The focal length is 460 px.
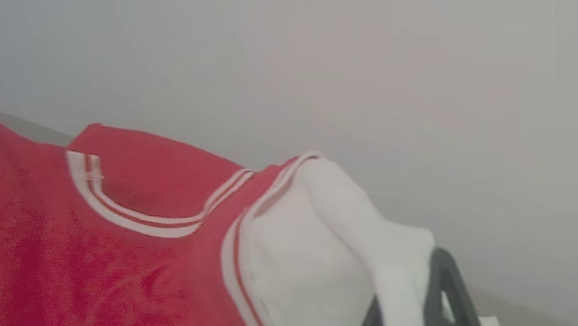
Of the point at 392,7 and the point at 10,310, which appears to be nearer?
the point at 10,310

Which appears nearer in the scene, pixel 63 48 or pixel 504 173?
pixel 504 173

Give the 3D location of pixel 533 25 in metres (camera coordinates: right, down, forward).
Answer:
(0.170, -0.098, 0.301)

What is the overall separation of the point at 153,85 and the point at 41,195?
24.3 centimetres

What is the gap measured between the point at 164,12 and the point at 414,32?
242mm

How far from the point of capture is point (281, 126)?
47.8 cm

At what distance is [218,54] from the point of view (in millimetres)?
468

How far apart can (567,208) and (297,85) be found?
0.873ft

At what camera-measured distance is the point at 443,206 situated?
43.0 cm

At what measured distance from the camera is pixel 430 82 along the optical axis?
36.7cm

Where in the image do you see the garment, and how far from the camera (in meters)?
[46,288], 0.288 meters

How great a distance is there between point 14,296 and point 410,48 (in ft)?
0.98

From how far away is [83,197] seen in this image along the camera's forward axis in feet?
1.07

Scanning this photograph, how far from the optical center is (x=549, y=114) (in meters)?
0.33

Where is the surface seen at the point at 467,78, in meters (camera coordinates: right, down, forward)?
(0.139, -0.067, 0.348)

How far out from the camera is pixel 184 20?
465 millimetres

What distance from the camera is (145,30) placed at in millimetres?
499

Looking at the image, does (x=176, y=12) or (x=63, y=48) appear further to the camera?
(x=63, y=48)
